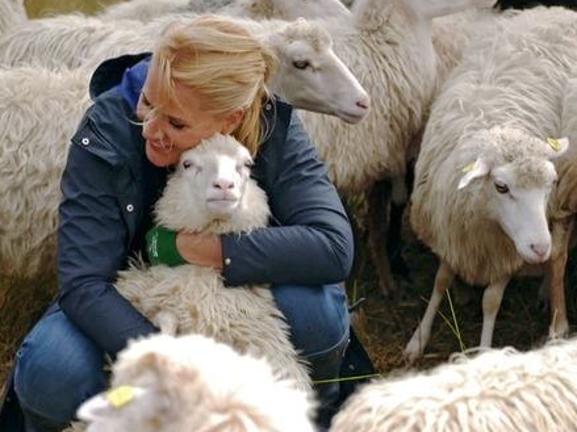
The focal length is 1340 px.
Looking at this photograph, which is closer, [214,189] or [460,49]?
[214,189]

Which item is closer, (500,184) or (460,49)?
(500,184)

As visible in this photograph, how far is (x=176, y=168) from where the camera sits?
11.4 ft

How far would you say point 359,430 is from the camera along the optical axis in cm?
274

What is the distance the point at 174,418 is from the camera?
2.37 m

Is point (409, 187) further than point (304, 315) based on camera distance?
Yes

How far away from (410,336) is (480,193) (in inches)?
33.4

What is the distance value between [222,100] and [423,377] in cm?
90

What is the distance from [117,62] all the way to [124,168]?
47 cm

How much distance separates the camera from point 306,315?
11.3ft

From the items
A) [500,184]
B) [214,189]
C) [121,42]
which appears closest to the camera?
[214,189]

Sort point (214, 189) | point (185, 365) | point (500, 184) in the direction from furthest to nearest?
point (500, 184), point (214, 189), point (185, 365)

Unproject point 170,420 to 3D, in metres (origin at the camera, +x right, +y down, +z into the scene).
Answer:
(-0.21, 0.36, 2.37)

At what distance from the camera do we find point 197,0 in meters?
5.83

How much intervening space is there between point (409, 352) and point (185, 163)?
1619 mm

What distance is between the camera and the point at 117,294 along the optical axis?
11.0 feet

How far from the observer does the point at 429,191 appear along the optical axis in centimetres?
468

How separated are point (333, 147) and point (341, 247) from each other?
1.44 m

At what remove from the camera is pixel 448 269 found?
4750 millimetres

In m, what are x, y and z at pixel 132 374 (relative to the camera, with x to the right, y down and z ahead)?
(-0.28, 0.28, 2.37)

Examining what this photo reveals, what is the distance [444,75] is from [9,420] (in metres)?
2.57

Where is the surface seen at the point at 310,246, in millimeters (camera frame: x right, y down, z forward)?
(57, 77, 3423)

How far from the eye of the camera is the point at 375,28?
5254mm
